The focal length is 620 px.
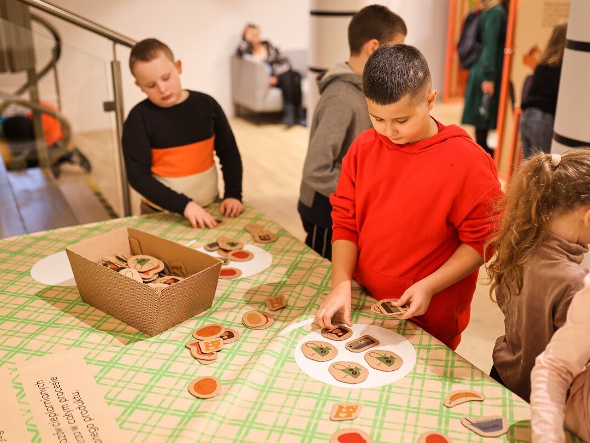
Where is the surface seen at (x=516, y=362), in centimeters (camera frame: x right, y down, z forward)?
(46, 29, 127)

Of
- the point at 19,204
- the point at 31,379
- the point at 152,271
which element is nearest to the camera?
the point at 31,379

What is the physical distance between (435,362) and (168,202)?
3.58 ft

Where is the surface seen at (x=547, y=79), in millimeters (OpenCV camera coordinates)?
(1424, -804, 3465)

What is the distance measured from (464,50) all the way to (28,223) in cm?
374

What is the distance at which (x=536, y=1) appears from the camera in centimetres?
399

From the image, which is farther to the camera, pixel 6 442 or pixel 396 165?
pixel 396 165

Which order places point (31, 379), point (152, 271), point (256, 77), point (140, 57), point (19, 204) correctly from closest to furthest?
point (31, 379) < point (152, 271) < point (140, 57) < point (19, 204) < point (256, 77)

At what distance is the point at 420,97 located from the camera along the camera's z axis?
4.29ft

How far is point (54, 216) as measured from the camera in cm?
340

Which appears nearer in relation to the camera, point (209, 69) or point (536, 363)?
point (536, 363)

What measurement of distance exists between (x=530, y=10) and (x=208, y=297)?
3.52 metres

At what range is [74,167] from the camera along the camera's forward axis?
429 centimetres

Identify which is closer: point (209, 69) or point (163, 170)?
point (163, 170)

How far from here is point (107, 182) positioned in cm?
358

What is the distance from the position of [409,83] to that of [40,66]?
9.77 feet

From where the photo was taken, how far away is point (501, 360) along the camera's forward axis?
4.29 feet

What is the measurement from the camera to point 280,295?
1.51 m

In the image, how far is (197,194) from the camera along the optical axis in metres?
2.13

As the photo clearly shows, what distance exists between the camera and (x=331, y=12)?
3.94 metres

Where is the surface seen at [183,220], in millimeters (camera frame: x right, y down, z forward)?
(-372, -5, 2051)

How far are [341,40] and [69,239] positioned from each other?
2605mm

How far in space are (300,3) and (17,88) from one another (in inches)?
159
